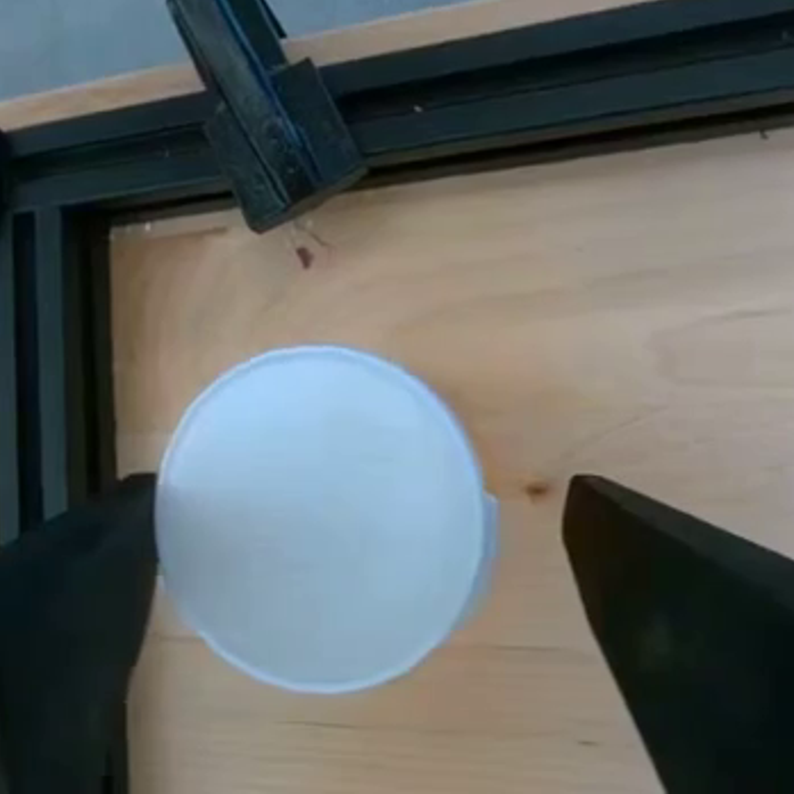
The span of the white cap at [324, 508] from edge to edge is 1.7 in.
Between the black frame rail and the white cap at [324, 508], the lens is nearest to the white cap.
